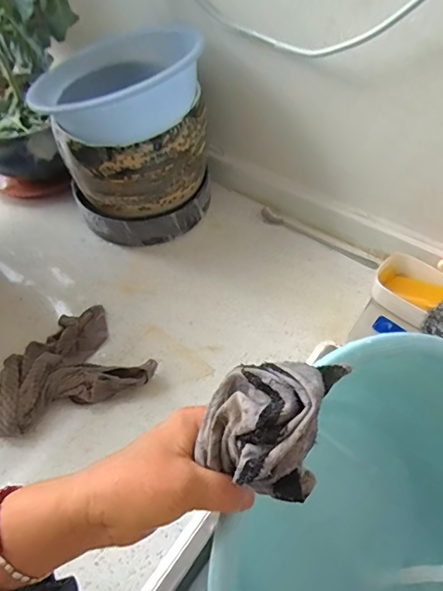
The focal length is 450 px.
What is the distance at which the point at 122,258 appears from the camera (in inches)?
27.60

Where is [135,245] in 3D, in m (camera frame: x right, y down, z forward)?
(-0.130, -0.075, 0.686)

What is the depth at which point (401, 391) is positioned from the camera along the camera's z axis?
0.436 metres

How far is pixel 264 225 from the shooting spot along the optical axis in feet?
2.362

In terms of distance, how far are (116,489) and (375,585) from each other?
33.5 centimetres

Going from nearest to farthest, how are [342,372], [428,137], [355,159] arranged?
[342,372], [428,137], [355,159]

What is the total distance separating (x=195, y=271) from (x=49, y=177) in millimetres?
319

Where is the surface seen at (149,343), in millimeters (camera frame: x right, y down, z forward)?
(-96, 63, 601)

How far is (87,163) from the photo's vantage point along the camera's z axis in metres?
0.593

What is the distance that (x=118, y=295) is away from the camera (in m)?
0.648

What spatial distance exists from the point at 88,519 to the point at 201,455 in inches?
2.92

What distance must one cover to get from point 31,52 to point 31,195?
279 mm

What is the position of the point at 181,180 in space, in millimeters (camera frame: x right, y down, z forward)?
(-56, -162, 636)

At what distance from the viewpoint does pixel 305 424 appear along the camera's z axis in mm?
226

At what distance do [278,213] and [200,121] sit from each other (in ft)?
0.647

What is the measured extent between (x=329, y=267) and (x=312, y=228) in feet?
0.266

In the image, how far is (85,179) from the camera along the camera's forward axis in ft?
2.065

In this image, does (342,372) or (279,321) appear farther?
(279,321)

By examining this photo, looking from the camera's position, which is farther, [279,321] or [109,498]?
[279,321]

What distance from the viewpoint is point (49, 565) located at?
11.36 inches

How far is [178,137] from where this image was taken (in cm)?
58.6

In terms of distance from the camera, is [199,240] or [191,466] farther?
[199,240]

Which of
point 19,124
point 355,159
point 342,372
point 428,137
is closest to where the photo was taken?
point 342,372
